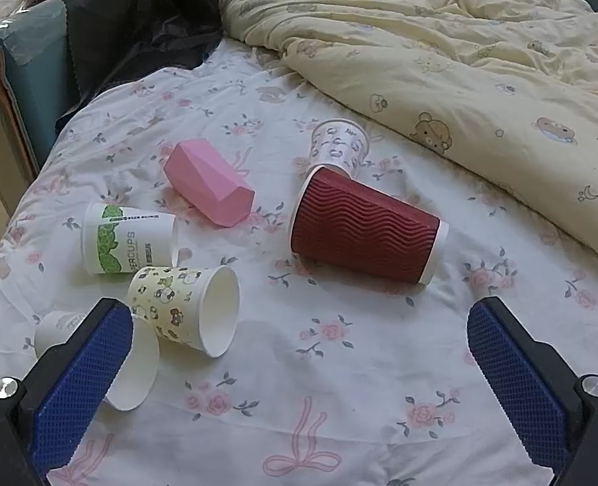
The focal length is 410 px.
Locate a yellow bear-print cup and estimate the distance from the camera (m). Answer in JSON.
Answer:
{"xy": [185, 302], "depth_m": 0.281}

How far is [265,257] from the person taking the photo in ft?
1.301

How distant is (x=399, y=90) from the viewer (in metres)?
0.503

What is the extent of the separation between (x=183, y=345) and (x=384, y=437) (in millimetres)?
174

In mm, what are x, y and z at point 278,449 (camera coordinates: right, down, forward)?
(-14, 145, 258)

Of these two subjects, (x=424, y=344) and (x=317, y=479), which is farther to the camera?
(x=424, y=344)

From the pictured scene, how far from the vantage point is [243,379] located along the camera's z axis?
30.1cm

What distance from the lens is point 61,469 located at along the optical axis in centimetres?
23.2

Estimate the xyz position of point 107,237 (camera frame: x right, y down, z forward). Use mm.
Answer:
(-171, -1, 335)

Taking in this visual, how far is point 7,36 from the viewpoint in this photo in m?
0.401

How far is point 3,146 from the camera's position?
2.442 ft

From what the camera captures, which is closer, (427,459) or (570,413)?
(570,413)

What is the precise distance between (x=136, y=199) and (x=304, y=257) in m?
0.218

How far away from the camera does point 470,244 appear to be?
1.233 ft

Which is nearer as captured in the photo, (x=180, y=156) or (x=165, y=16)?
(x=180, y=156)

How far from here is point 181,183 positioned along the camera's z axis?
0.432 meters

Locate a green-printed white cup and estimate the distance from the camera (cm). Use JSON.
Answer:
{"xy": [129, 239], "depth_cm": 34.1}

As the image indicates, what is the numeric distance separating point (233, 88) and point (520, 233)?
50.7 centimetres

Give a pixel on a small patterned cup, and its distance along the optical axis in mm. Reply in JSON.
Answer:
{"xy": [340, 143], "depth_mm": 441}

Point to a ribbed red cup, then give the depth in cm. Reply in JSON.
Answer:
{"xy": [364, 226], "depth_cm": 33.9}

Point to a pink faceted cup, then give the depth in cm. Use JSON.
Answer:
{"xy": [212, 183], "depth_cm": 40.9}

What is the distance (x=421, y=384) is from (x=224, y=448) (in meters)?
0.152
